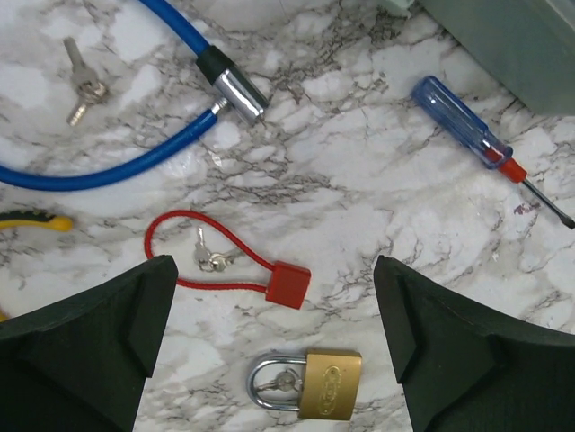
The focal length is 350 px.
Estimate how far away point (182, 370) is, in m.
0.32
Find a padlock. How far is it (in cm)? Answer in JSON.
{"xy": [328, 391], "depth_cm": 31.3}
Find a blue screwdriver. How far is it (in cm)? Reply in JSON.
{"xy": [444, 107], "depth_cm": 27.7}
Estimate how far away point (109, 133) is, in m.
0.27
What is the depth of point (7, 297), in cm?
28.9
